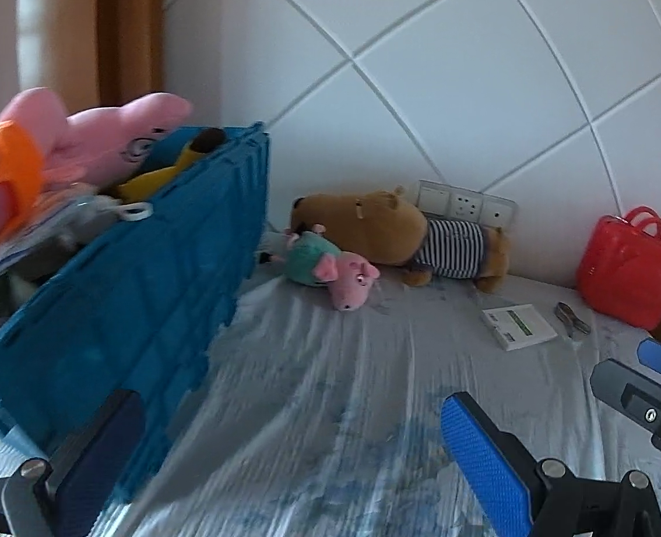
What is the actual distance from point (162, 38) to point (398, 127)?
58.5cm

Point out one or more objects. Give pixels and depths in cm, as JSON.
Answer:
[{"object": "big pink plush", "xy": [57, 152], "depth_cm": 28.0}]

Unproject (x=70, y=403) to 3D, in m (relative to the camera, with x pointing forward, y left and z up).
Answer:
(0.166, 0.158, -0.082)

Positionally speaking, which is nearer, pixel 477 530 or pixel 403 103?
pixel 477 530

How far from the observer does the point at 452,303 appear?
0.713 m

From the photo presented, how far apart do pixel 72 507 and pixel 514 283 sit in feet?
3.007

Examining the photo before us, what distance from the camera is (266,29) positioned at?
658mm

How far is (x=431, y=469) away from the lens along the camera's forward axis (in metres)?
0.399

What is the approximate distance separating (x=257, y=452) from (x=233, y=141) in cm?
40.9

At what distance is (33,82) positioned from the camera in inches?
22.82

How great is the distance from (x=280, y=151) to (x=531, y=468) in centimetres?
83.0

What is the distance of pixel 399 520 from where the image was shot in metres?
0.337

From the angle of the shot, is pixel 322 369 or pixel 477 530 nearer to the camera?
pixel 477 530

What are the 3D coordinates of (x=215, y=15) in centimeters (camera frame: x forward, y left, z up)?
(64.2, 24.1, 58.8)

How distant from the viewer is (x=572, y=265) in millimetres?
842

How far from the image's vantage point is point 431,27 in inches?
24.43

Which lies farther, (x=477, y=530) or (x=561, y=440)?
(x=561, y=440)

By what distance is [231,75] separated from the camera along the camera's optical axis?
2.366 ft
